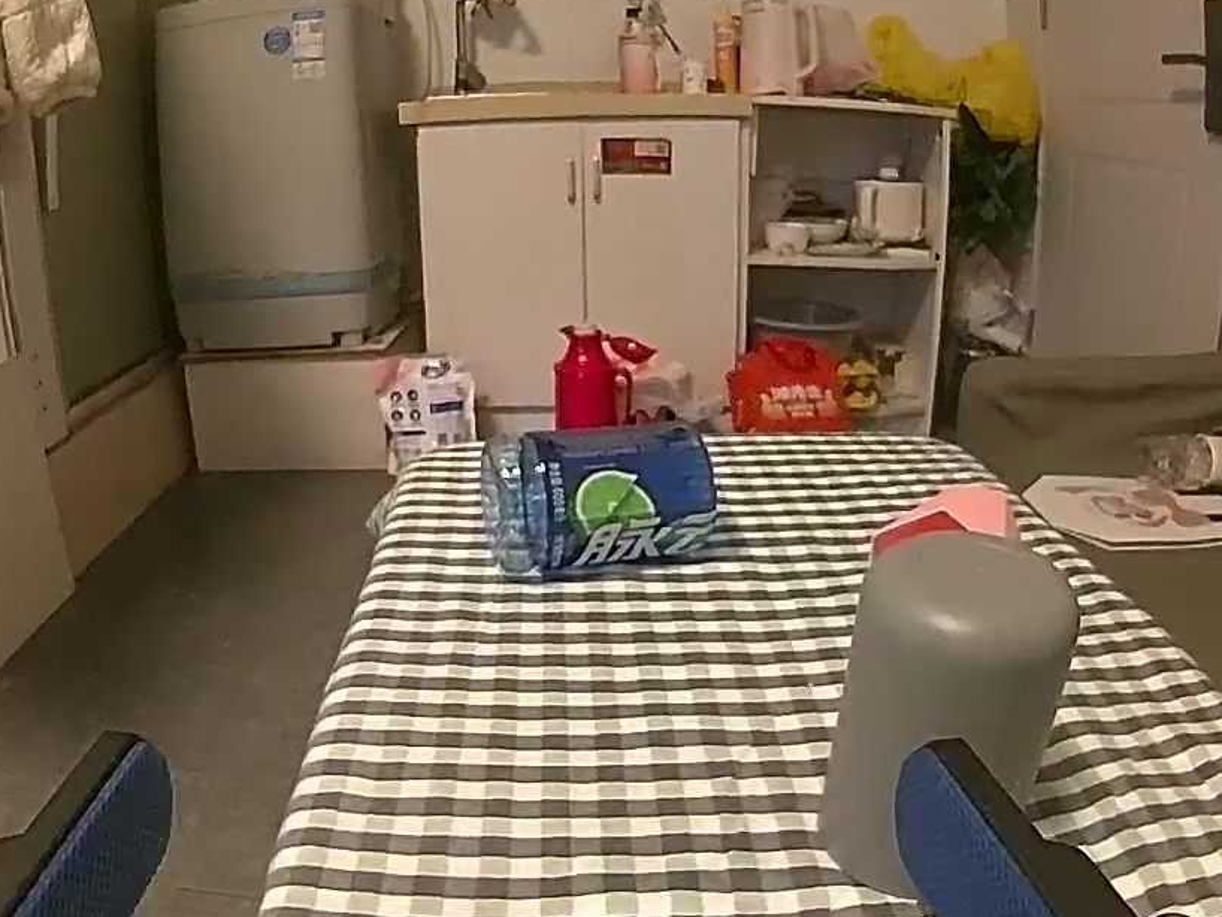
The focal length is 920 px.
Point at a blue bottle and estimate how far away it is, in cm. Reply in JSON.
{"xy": [568, 498], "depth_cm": 44.0}
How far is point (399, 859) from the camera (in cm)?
28.3
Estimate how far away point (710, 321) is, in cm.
196.9
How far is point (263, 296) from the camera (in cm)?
190.4
